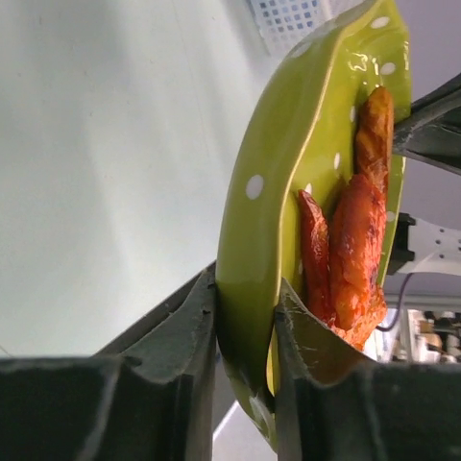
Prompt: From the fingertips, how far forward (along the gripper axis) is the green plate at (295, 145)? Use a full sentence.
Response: Measured along the approach axis, the fingertips are short of the green plate at (295, 145) by 0.6 inches.

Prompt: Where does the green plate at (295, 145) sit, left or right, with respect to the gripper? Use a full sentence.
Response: Relative to the end effector, the green plate at (295, 145) falls on the right.

